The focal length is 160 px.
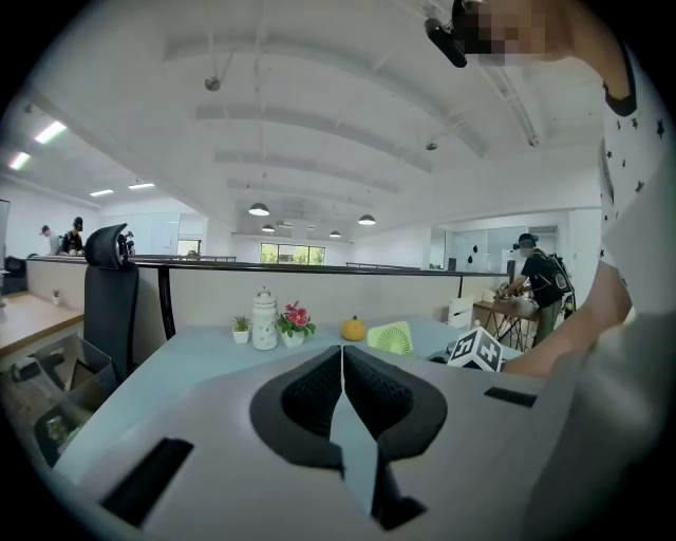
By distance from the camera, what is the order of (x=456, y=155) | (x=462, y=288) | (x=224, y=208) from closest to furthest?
1. (x=462, y=288)
2. (x=456, y=155)
3. (x=224, y=208)

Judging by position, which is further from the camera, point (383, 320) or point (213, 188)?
point (213, 188)

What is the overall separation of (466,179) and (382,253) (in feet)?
11.727

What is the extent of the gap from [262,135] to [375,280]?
12.415ft

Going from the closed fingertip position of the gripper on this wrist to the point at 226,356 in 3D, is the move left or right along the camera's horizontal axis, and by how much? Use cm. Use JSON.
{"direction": "left", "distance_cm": 34.2}

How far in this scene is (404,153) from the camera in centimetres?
316.5

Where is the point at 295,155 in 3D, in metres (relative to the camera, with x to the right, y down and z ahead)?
(-1.069, -2.752, 3.380)

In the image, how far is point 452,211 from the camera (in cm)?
333.1

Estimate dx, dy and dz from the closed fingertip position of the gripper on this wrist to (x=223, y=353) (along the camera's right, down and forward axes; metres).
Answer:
(-0.362, 0.212, 0.281)

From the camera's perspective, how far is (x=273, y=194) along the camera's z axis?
16.174 feet

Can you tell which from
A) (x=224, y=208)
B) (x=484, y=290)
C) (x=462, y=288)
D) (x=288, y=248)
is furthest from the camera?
(x=288, y=248)

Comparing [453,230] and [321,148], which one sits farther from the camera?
[453,230]

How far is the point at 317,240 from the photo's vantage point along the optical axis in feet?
21.713

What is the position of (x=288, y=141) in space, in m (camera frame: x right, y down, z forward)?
(-1.088, -2.769, 2.859)

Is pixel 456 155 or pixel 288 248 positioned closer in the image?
pixel 456 155

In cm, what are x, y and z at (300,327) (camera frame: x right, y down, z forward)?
(-11.4, 18.0, 45.4)

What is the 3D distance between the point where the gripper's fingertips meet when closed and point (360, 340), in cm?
52.0

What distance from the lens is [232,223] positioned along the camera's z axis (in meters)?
5.418

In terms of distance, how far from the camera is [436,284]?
0.973 metres

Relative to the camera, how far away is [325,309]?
2.305 ft

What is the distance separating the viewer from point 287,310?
0.477m

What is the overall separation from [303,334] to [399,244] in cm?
520.1

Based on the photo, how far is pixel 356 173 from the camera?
4164mm

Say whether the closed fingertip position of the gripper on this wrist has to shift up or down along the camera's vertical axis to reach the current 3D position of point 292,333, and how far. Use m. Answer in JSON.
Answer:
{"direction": "down", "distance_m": 0.144}

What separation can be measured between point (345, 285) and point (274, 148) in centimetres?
398.3

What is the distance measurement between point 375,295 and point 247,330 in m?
0.593

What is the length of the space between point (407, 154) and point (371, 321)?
3.903 metres
